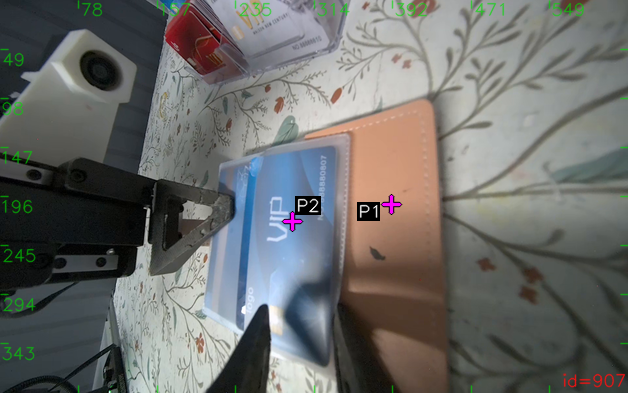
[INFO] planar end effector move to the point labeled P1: Right by 3.5 cm; up by 4.6 cm
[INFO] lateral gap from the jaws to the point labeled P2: Left by 0.4 cm
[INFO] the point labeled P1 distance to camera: 8.3 cm
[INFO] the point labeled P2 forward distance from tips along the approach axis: 2.5 cm
